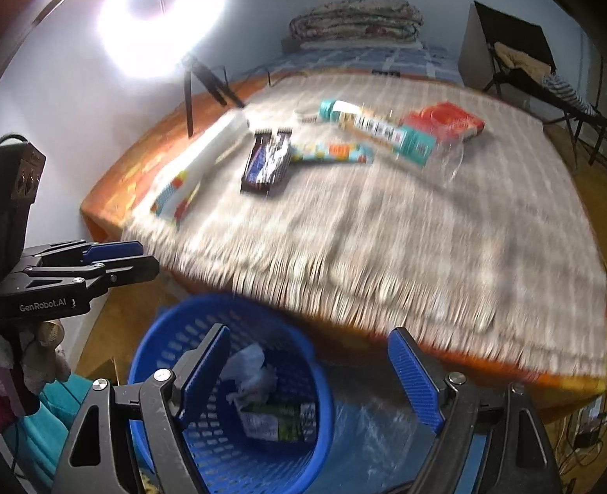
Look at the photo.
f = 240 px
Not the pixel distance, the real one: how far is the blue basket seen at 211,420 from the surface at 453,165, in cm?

51.4

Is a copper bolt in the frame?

No.

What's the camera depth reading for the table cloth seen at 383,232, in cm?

19.2

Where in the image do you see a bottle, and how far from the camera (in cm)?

379,130, 21.3 centimetres

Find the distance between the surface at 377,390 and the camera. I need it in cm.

35.8

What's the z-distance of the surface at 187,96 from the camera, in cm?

39.4

